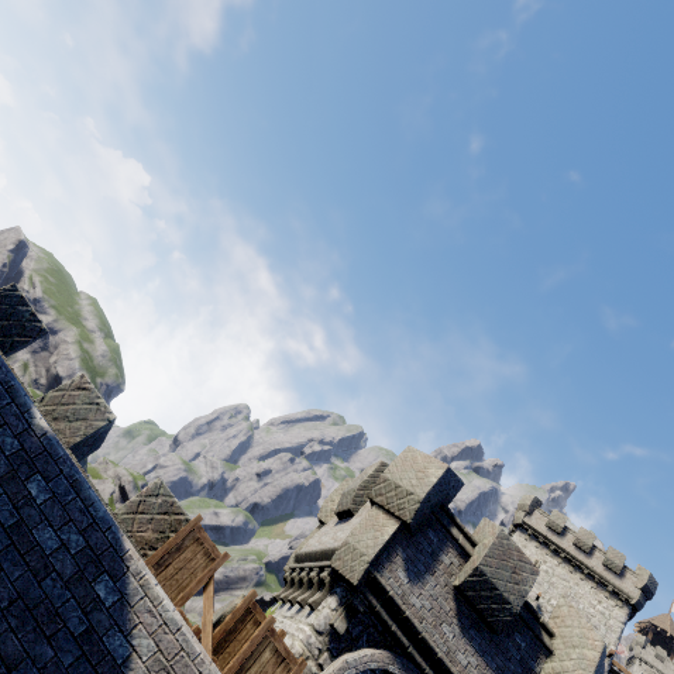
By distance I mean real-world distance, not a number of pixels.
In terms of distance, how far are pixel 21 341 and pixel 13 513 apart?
6198 millimetres

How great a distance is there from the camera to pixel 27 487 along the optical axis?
590 cm

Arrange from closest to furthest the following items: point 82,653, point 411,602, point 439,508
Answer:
1. point 82,653
2. point 411,602
3. point 439,508

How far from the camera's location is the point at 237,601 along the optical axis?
988cm

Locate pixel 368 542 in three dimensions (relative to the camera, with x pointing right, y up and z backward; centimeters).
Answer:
(79, -475, -1110)

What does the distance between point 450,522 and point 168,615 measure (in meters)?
7.95

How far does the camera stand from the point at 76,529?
5.88m

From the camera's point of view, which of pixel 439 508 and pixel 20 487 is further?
pixel 439 508

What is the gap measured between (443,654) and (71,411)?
9.79 m

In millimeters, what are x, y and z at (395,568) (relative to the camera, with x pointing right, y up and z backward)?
(1401, -5303, -10983)

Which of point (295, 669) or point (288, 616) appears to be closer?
point (295, 669)

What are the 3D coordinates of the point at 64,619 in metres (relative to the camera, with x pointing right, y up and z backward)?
(-3.05, -3.14, -5.52)

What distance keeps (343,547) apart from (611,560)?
39933 millimetres

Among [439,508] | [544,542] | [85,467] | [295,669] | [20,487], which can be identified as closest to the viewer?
[20,487]

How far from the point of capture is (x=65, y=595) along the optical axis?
560 cm

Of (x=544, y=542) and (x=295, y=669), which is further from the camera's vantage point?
(x=544, y=542)

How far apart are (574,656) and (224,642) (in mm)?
8089

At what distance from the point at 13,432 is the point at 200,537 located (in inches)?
192

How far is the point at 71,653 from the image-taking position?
214 inches

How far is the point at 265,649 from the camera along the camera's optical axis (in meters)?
9.39

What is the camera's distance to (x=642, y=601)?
3838 cm

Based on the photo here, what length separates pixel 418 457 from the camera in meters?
12.3

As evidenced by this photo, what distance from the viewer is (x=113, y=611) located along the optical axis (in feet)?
18.7
